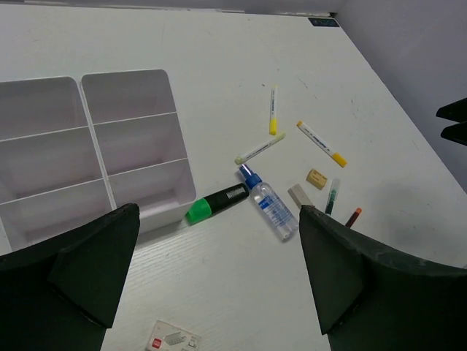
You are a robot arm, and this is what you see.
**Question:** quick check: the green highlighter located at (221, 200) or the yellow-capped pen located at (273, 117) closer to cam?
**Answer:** the green highlighter

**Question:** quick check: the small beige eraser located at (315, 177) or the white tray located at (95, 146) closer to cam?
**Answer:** the white tray

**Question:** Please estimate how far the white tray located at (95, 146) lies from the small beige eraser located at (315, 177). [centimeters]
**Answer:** 36.1 centimeters

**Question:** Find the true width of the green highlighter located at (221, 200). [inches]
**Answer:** 1.1 inches

